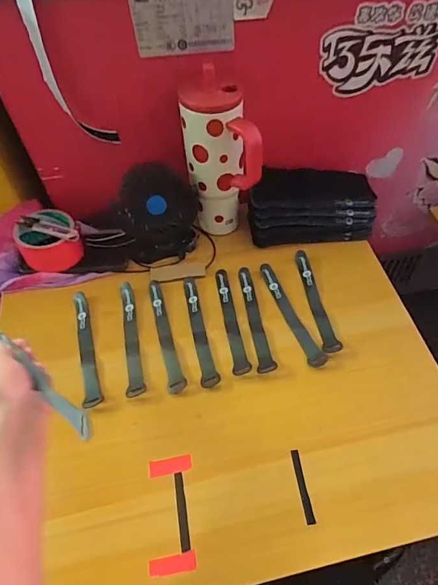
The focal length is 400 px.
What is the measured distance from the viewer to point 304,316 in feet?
1.918

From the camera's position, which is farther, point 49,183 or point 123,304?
point 49,183

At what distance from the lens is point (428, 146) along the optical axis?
731mm

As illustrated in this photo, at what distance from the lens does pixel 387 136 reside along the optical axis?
28.06 inches

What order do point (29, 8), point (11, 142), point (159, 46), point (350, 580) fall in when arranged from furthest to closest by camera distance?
point (11, 142), point (159, 46), point (29, 8), point (350, 580)

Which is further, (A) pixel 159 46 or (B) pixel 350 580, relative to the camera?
(A) pixel 159 46

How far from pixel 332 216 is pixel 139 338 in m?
0.368

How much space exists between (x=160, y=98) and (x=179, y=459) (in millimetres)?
503

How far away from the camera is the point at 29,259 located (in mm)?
647

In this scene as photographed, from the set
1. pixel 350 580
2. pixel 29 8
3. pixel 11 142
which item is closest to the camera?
pixel 350 580

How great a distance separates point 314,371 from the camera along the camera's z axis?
20.93 inches

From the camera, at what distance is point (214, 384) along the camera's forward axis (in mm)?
518

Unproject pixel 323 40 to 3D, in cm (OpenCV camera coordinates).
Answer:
(14.4, -33.5, 59.0)

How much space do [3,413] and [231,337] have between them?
0.993ft

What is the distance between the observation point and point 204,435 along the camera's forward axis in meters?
0.498

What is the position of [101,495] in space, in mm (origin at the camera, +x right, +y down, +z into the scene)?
(-139, 241, 448)

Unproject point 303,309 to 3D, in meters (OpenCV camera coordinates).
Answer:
(0.128, 0.029, 0.593)

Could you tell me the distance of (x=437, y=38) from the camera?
60.2 centimetres

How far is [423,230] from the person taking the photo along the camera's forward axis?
862 millimetres

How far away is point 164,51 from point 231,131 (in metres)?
0.129

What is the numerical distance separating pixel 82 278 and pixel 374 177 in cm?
55.7

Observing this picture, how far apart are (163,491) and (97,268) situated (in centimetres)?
36.2

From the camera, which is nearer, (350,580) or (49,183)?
(350,580)
